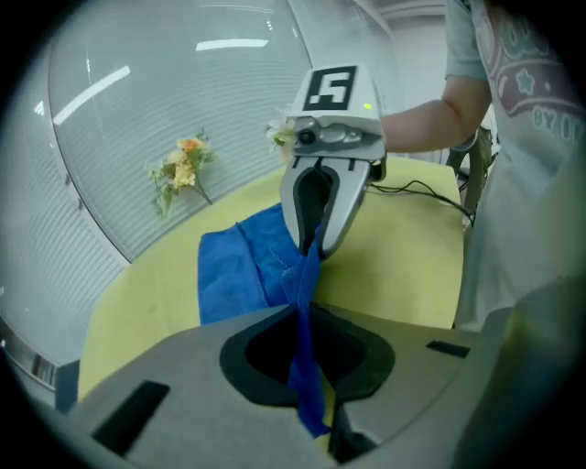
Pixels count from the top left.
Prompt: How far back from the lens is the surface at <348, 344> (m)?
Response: Around 0.056m.

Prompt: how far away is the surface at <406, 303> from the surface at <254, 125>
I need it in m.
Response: Around 0.624m.

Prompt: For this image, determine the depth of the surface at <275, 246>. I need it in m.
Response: Around 0.179m.

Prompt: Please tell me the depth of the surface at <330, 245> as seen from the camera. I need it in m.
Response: Around 0.126m.

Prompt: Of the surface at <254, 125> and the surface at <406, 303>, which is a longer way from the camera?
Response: The surface at <254, 125>.

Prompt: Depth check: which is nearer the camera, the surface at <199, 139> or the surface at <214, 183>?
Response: The surface at <199, 139>.

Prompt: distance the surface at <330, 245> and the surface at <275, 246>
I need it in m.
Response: Around 0.080m.

